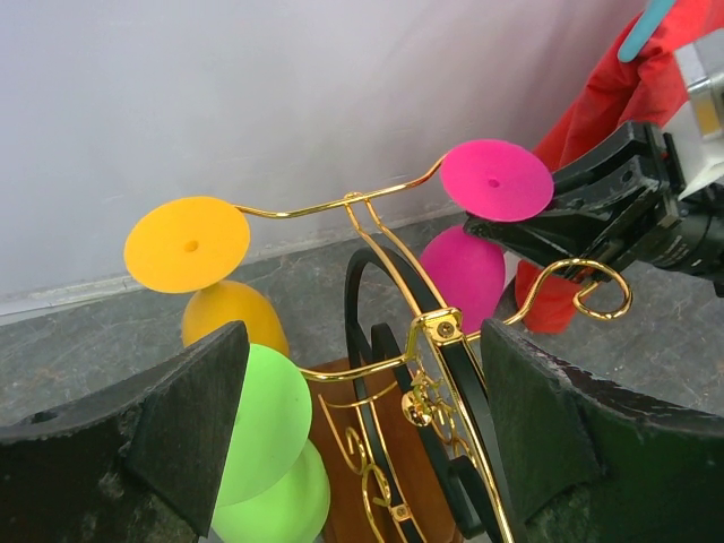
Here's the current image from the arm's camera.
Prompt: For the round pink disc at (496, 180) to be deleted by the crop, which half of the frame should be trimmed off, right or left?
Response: Right.

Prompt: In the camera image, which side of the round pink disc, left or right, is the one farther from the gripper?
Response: Right.

